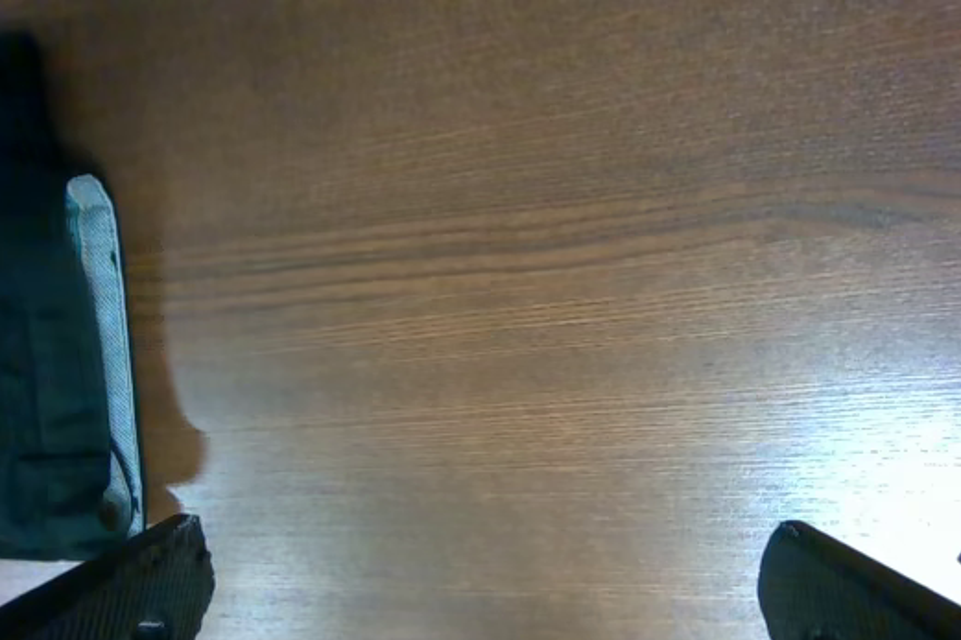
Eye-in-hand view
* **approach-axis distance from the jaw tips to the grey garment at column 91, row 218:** 24.6 centimeters.
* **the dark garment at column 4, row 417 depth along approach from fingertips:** 21.9 centimeters.
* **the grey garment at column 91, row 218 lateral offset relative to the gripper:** Left 21.7 centimeters.
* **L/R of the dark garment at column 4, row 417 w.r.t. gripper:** Left.
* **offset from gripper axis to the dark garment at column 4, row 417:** Left 28.2 centimeters and down 11.9 centimeters.
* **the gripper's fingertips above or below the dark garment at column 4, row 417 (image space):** Below.
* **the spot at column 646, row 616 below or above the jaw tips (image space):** Below.
